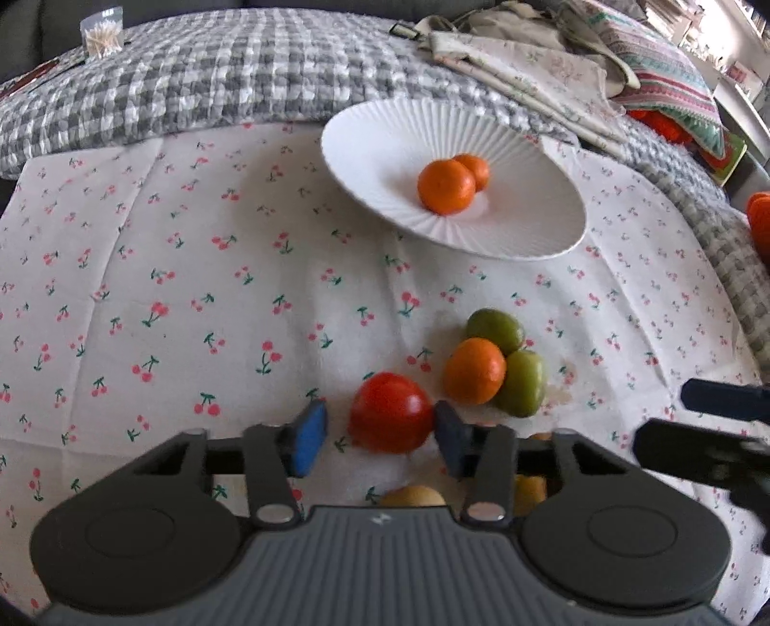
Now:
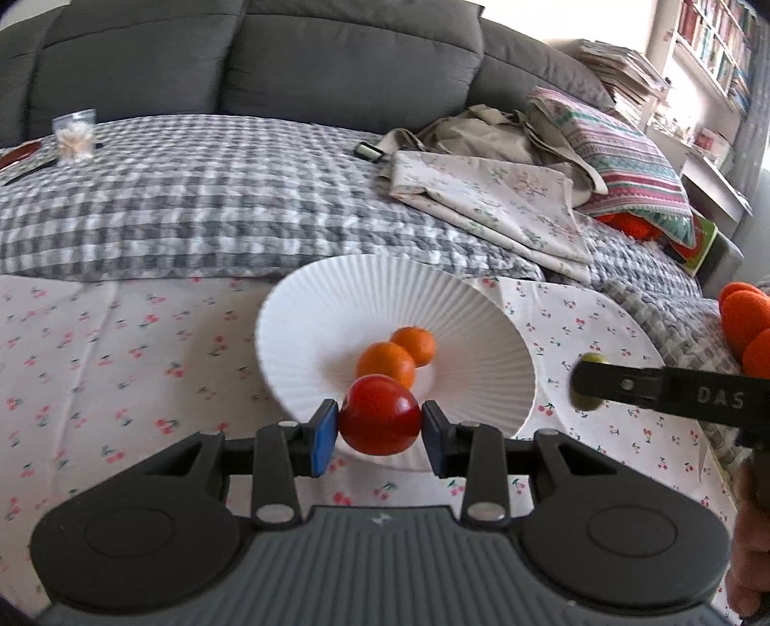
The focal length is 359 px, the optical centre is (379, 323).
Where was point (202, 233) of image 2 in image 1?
[252, 84]
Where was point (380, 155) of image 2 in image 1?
[417, 35]
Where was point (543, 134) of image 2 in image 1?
[576, 31]
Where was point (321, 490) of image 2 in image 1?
[389, 290]
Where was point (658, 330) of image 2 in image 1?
[690, 211]
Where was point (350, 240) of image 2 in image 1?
[399, 91]
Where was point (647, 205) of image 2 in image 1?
[678, 106]
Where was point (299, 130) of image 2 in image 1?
[332, 16]
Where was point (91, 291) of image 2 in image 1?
[134, 149]
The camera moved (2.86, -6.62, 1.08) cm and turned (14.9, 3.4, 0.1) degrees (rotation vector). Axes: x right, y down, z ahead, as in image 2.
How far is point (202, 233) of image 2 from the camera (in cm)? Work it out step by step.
In image 1: (252, 84)
Lens distortion: too large to triangulate
Depth by eye ~ 30.5 cm
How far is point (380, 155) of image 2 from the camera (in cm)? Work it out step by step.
In image 1: (417, 35)
Lens distortion: too large to triangulate
Depth by eye ~ 53.2 cm
